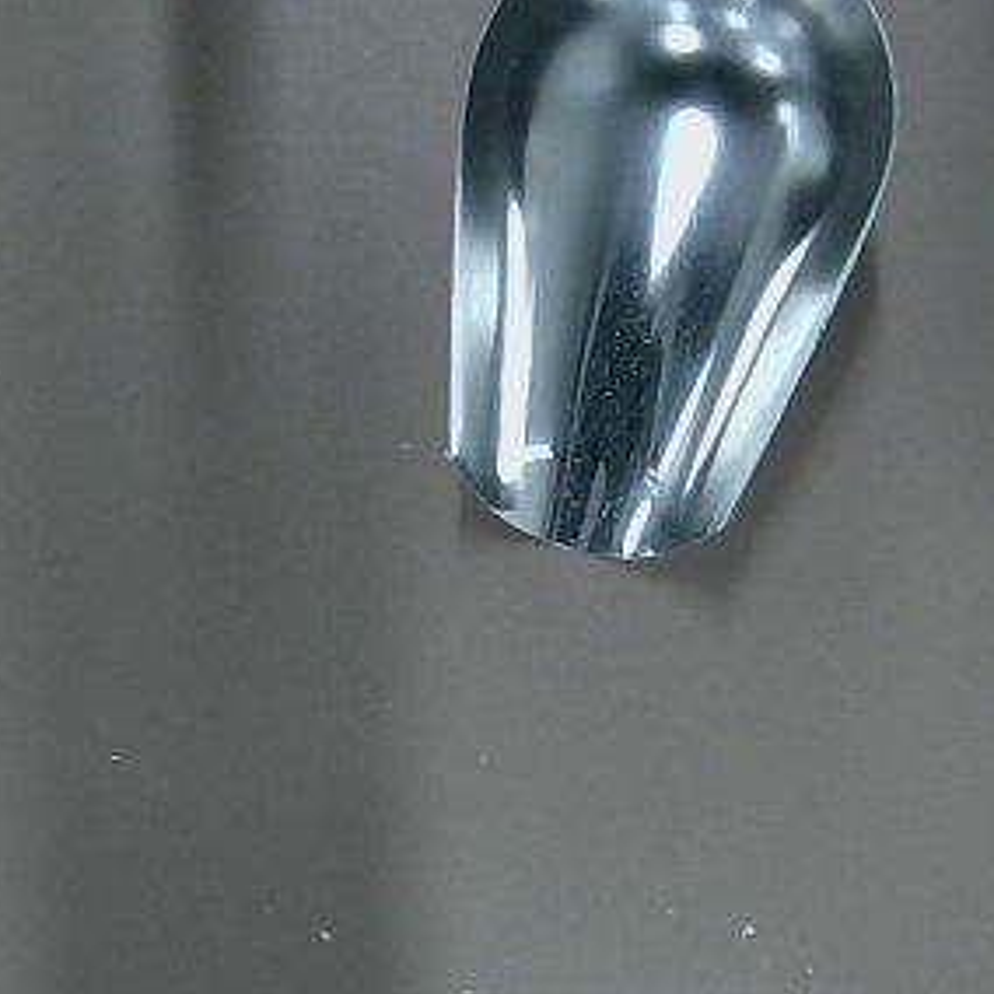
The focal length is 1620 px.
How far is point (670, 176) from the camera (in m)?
0.363
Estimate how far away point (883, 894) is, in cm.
38.1
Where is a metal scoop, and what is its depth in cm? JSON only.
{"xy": [677, 131], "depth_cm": 36.2}
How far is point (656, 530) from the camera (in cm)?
36.9
